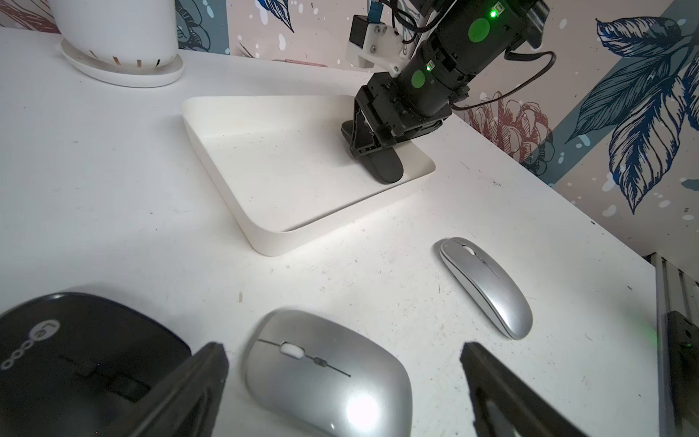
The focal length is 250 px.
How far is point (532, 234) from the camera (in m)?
0.395
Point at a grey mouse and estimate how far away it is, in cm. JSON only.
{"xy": [321, 375], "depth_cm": 14.7}
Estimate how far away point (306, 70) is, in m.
0.526
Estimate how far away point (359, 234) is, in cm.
26.5
